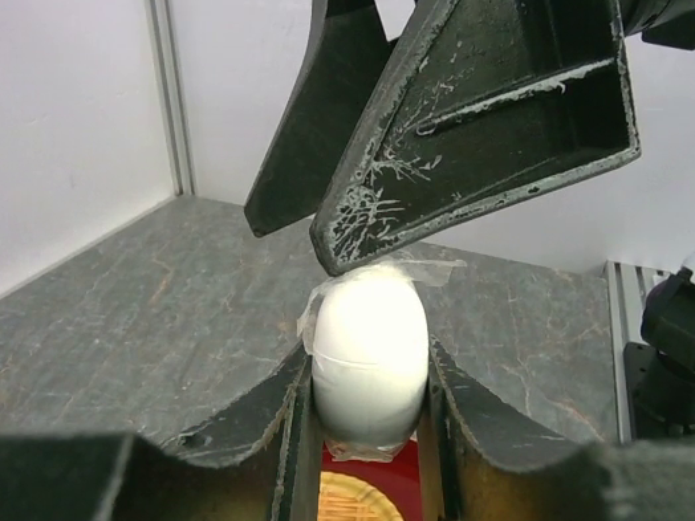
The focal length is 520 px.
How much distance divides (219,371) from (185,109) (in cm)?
53.0

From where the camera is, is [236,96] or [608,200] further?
[236,96]

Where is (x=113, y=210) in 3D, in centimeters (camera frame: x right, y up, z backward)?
(-36.3, 7.8, -83.2)

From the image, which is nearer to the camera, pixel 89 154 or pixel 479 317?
pixel 479 317

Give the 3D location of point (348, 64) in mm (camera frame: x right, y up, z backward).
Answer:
(0, 73, -195)

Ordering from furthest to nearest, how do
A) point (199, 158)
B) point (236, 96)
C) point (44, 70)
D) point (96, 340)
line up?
point (199, 158), point (236, 96), point (44, 70), point (96, 340)

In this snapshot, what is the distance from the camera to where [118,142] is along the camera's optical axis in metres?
0.813

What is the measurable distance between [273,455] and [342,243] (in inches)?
2.29

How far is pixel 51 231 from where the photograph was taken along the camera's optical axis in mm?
734

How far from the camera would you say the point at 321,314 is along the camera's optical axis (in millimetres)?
109

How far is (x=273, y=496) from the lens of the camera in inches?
2.43

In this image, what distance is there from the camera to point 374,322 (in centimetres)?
10.4

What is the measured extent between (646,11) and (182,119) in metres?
0.837

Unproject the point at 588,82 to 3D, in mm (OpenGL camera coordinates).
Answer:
(58, 43, -123)

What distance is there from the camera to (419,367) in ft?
0.343

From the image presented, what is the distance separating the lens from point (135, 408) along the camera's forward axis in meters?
0.492

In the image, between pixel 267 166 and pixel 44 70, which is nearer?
pixel 267 166

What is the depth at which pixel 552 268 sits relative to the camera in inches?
28.88

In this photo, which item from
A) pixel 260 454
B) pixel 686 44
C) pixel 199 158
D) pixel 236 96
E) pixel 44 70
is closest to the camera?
pixel 260 454

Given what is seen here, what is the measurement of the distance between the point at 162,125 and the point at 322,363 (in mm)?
883

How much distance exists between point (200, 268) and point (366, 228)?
24.65 inches

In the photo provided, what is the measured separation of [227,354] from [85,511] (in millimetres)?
550

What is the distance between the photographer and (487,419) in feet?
0.277
